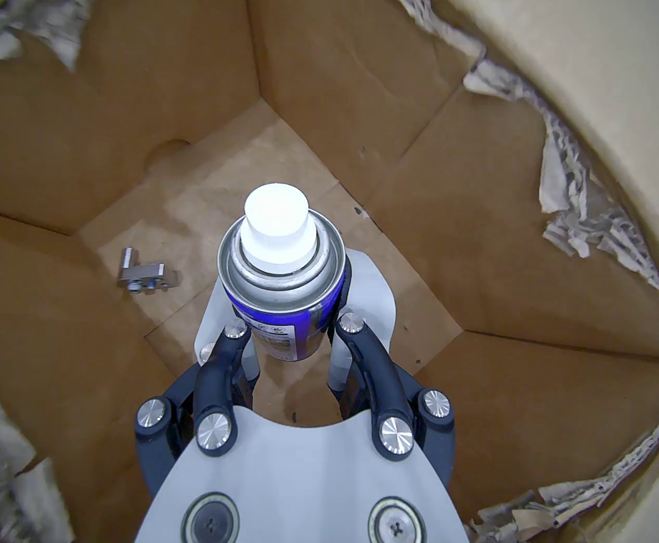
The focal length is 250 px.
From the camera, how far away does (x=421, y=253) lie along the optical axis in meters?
0.201

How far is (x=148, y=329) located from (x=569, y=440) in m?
0.271

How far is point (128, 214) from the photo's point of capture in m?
0.202

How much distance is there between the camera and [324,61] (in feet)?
0.447

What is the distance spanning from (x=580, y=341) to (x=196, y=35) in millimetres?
282

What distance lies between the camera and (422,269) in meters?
0.217

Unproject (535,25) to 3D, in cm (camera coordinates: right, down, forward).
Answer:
(7.2, -8.4, 7.4)

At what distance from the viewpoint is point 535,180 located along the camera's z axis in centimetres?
9.4

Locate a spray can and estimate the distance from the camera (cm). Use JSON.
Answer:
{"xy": [279, 267], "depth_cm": 6.5}

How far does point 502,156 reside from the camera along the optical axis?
9.8 cm

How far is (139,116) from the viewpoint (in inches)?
6.12

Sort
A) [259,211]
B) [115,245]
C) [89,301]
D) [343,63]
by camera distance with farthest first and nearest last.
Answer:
1. [115,245]
2. [89,301]
3. [343,63]
4. [259,211]

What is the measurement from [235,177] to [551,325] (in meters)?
0.252

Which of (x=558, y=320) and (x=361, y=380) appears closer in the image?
(x=361, y=380)

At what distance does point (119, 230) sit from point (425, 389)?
0.253 meters

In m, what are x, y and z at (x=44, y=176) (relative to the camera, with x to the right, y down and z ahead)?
(-0.184, -0.061, 0.138)

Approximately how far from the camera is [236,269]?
7.0cm
